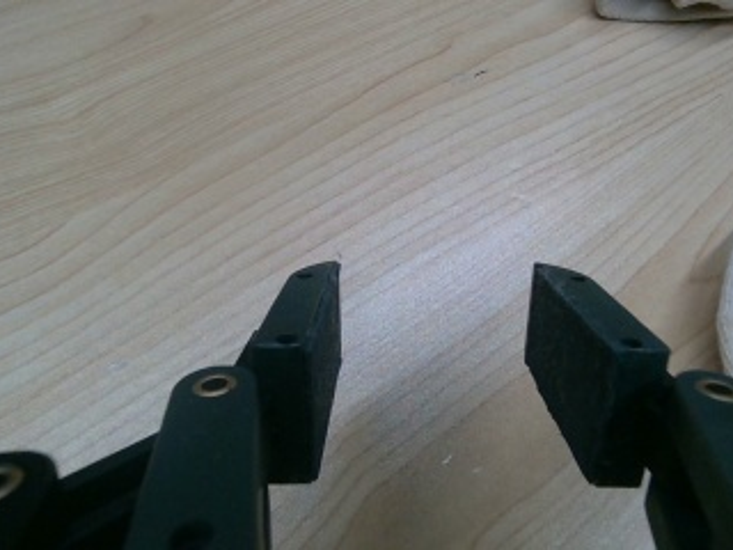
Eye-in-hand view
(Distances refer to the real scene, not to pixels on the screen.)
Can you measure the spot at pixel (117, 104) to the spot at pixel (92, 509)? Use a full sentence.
In the real scene, the spot at pixel (117, 104) and the spot at pixel (92, 509) are separated by 164mm, point to point.
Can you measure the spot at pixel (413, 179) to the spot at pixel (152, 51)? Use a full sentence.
In the real scene, the spot at pixel (413, 179) and the spot at pixel (152, 51) are separated by 125mm, point to point.
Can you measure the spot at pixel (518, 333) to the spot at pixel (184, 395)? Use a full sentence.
In the real scene, the spot at pixel (518, 333) and the spot at pixel (184, 395) are separated by 92mm, point to point.
